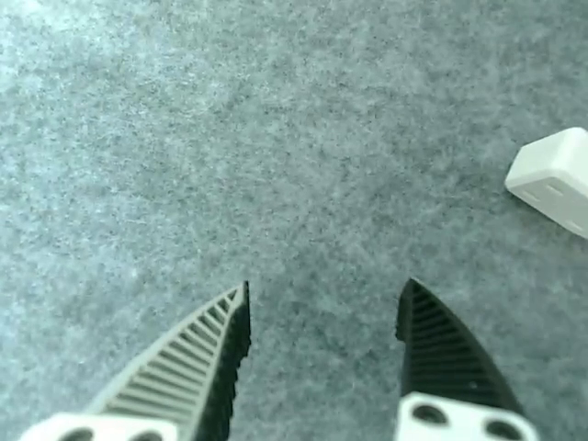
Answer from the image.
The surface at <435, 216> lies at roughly 168 mm from the camera.
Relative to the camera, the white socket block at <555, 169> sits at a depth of 143 mm.
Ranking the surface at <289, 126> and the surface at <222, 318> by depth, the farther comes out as the surface at <289, 126>.
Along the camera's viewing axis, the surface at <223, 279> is 159 mm out.
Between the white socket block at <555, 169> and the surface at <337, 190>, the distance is 76 mm.
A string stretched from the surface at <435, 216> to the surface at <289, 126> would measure 70 mm.
